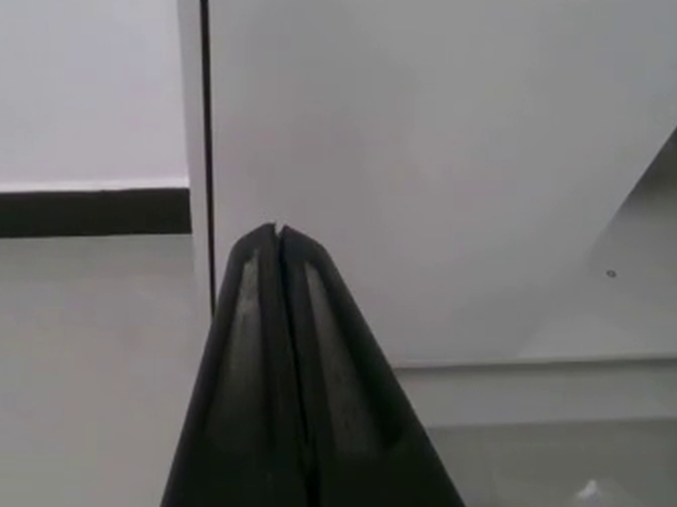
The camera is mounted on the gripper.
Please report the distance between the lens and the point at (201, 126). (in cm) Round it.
35
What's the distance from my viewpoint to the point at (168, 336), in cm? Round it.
74
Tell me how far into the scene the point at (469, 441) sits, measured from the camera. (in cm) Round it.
74
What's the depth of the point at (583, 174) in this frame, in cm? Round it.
44
